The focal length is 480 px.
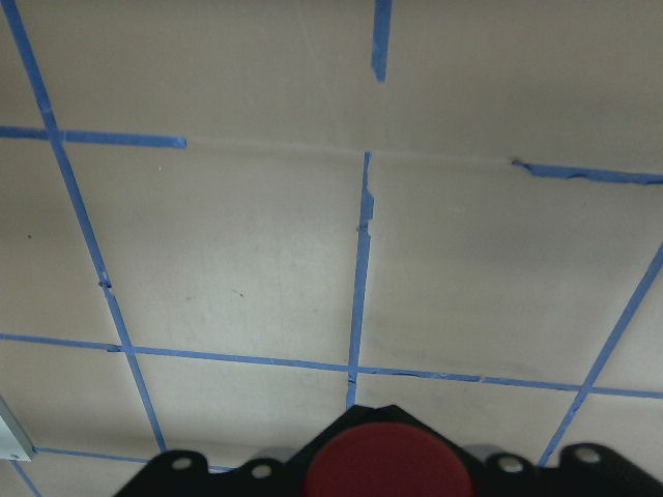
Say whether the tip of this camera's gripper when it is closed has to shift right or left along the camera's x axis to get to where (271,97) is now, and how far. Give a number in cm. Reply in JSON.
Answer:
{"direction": "left", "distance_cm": 5.6}

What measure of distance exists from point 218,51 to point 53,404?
503mm

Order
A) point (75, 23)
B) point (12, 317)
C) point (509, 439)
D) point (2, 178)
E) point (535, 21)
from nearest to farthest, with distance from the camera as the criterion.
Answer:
point (535, 21) → point (75, 23) → point (2, 178) → point (12, 317) → point (509, 439)

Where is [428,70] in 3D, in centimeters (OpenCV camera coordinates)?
(6.0, -11.5, 31.0)

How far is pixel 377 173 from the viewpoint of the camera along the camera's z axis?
359 mm

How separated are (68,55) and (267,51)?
137 millimetres

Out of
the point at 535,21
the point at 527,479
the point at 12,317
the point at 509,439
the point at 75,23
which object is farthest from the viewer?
the point at 509,439

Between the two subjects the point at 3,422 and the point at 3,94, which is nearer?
the point at 3,94

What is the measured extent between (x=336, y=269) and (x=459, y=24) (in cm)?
21.5

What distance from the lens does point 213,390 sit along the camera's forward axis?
21.46 inches

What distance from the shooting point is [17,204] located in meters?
0.40

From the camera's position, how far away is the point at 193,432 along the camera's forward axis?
23.69 inches

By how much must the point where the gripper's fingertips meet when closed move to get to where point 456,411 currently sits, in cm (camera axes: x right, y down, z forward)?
(12.2, 12.4, 37.1)

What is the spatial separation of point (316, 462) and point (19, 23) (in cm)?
34.8

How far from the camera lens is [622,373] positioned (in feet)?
1.55

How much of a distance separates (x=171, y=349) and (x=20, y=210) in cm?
19.5

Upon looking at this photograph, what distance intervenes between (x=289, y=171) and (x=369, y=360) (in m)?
0.23

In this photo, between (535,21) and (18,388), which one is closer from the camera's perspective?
(535,21)

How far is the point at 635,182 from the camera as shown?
13.62 inches

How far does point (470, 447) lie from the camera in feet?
1.88

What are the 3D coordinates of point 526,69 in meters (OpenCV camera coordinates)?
(0.121, -0.113, 0.305)

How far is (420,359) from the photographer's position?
1.588ft

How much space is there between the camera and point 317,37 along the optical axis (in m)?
0.30

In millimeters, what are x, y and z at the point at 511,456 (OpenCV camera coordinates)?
(41, 49, 113)

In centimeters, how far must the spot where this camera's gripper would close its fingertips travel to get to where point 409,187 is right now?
23.3

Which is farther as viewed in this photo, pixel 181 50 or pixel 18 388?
pixel 18 388

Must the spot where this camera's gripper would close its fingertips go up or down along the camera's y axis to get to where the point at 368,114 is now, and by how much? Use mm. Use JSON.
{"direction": "up", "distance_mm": 151}
